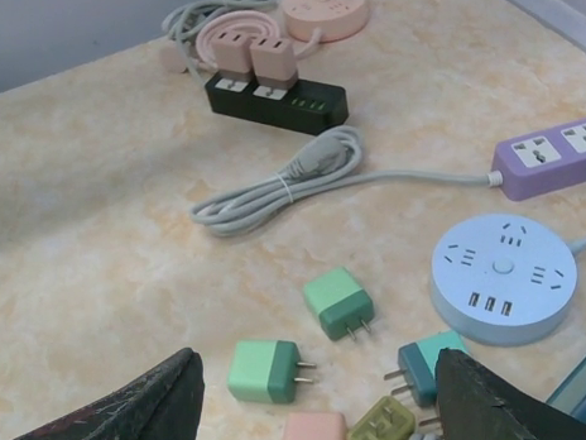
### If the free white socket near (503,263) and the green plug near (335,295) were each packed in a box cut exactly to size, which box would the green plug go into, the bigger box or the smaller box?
the smaller box

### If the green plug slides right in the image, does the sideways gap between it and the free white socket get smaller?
yes

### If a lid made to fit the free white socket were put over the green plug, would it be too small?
no

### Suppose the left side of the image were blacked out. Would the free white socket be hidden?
no

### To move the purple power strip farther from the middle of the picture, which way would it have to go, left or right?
right

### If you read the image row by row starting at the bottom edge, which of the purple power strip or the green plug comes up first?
the green plug

